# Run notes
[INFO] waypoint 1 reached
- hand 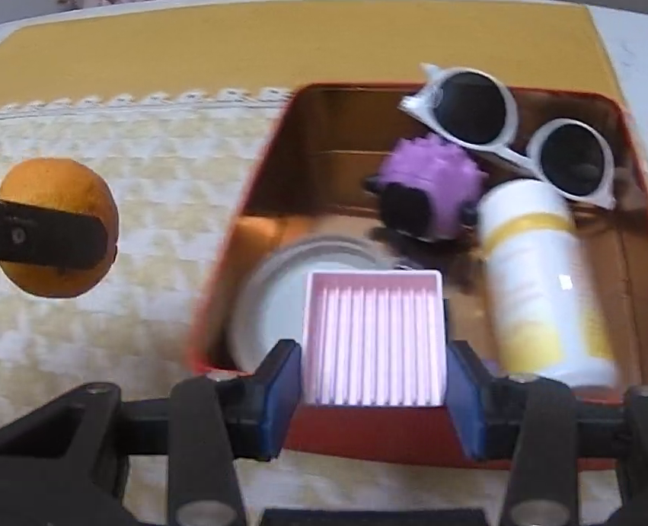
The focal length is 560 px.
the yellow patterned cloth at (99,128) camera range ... 42.7 centimeters
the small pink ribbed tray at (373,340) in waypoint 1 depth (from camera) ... 15.7 centimeters
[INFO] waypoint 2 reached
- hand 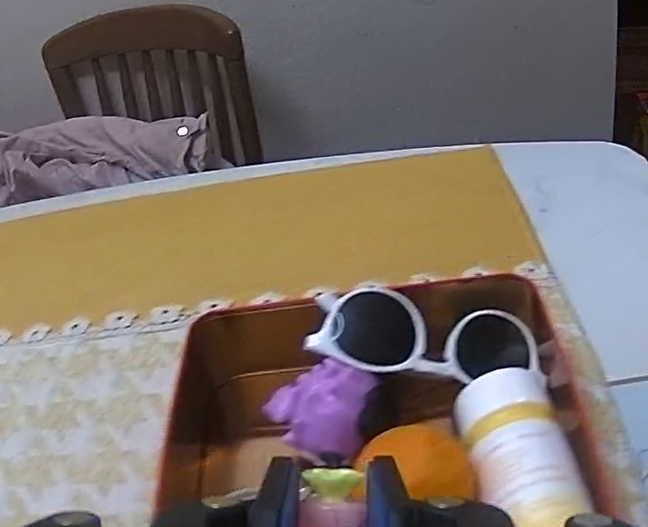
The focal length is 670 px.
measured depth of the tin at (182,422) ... 31.0 centimeters
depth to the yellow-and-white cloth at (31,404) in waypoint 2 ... 41.3 centimeters
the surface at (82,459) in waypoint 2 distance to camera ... 37.0 centimeters
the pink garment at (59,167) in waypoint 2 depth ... 107.4 centimeters
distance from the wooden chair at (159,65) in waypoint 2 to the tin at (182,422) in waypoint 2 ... 99.1 centimeters
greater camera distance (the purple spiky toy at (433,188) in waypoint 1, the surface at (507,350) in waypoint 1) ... The purple spiky toy at (433,188) in waypoint 1
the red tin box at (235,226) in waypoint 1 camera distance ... 24.5 centimeters
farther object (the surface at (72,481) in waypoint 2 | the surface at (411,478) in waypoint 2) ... The surface at (72,481) in waypoint 2
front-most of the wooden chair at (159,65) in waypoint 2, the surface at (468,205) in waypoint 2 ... The surface at (468,205) in waypoint 2
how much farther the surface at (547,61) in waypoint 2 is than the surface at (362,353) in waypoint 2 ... 90.7 centimeters
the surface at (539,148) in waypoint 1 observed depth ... 27.7 centimeters
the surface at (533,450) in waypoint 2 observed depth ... 26.7 centimeters
